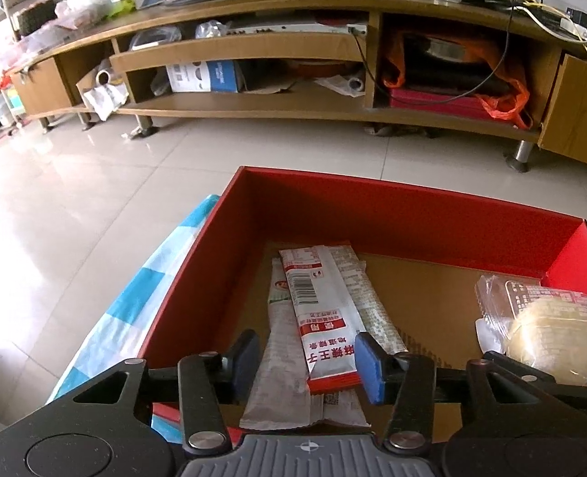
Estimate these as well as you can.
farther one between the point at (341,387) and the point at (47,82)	The point at (47,82).
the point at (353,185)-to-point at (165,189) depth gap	55.7 centimetres.
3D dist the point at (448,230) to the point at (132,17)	107.2 centimetres.
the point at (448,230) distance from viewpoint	23.9 centimetres.
